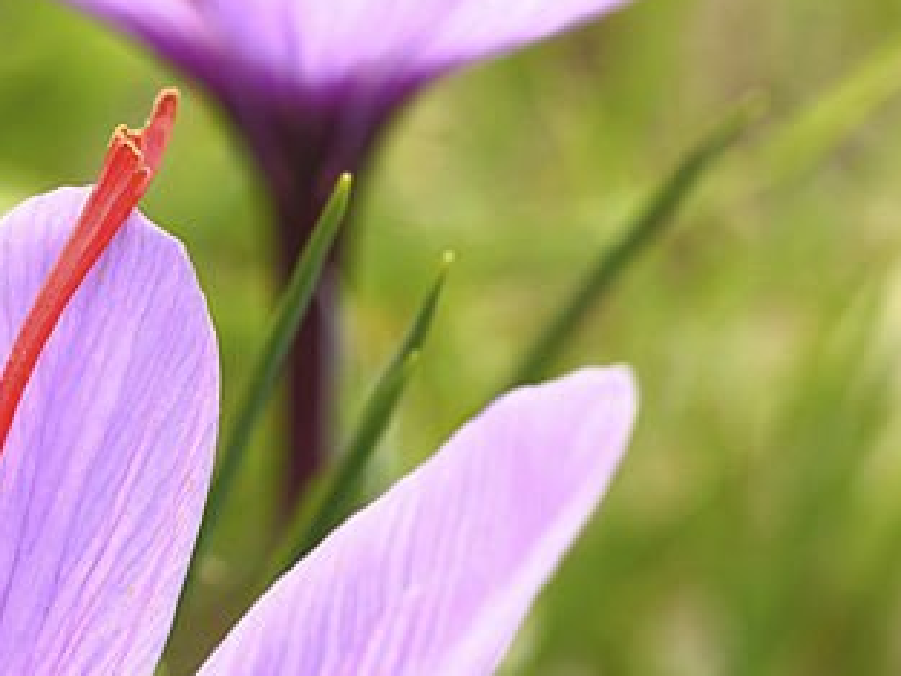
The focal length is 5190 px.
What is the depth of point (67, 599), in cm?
16.3
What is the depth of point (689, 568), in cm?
26.1
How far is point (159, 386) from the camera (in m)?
0.163
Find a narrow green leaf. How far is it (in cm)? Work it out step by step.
Pixel: (274, 355)
Endpoints: (188, 568), (346, 176)
Size in pixels = √((346 − 188)² + (568 − 176)²) = 423 px
Physical size ≈ 1.4 cm
Depth = focal length × physical size ÷ size in pixels = 5190 × 1.4 ÷ 423 = 17.2 cm
